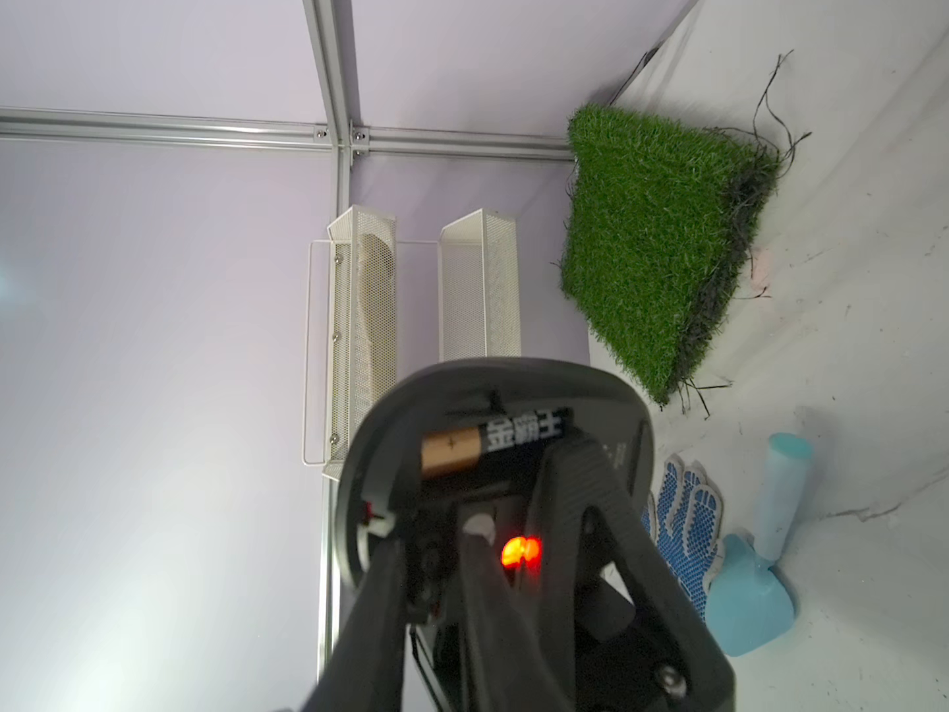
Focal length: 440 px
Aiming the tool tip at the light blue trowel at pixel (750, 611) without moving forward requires 262 mm to the right and 282 mm down.
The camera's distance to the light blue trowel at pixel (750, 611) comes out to 363 mm.
